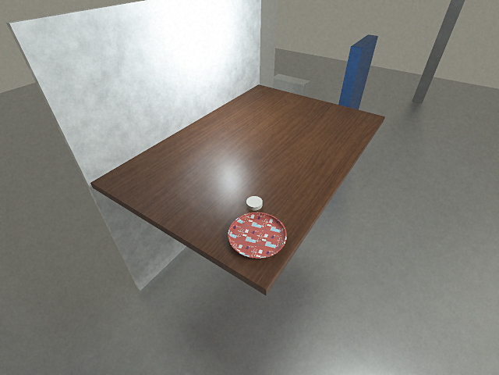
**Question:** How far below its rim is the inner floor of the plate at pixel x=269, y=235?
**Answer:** Around 12mm.

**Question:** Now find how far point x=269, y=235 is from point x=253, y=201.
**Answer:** Around 157mm.

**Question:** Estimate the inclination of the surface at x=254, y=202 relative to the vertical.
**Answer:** Around 89 degrees.

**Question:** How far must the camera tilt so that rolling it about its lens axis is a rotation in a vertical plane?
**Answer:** Around 41 degrees.

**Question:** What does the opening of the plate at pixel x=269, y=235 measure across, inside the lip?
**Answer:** Around 182mm.

